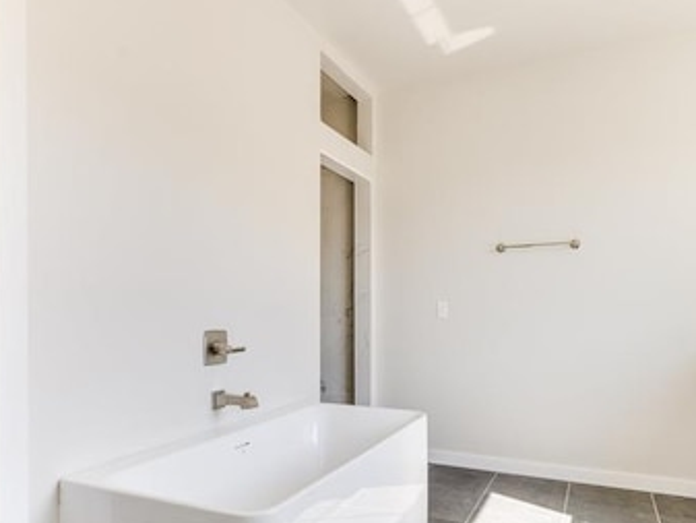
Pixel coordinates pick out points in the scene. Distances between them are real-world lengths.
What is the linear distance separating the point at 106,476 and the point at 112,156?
100 cm

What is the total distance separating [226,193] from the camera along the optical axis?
2.28 meters

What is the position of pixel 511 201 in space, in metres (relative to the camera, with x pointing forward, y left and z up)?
(3.36, -1.00, 0.35)

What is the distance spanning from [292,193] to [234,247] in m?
0.58

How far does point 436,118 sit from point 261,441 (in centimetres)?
241

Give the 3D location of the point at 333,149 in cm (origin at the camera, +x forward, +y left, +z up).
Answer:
(325, 9, 64)

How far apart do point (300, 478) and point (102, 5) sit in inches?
77.8

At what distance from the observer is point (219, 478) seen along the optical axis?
1934mm

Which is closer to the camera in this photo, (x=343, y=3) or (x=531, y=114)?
(x=343, y=3)

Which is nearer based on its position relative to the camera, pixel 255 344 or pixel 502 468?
pixel 255 344

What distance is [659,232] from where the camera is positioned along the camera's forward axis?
3.00 meters

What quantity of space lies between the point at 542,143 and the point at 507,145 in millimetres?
205

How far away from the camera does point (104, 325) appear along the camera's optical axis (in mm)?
1660

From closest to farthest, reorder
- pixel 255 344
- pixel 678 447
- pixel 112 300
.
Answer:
1. pixel 112 300
2. pixel 255 344
3. pixel 678 447

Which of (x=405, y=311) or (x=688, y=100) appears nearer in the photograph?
(x=688, y=100)

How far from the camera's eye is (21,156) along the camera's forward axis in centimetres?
145

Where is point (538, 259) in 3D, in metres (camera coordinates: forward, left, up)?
(3.26, -1.14, -0.01)

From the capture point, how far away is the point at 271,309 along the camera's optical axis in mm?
2544

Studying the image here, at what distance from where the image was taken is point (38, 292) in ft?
4.79

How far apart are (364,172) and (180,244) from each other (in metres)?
1.86

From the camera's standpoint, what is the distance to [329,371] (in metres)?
4.04

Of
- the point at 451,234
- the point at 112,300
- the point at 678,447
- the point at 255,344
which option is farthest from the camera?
the point at 451,234

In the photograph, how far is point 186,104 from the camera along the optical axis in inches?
82.9
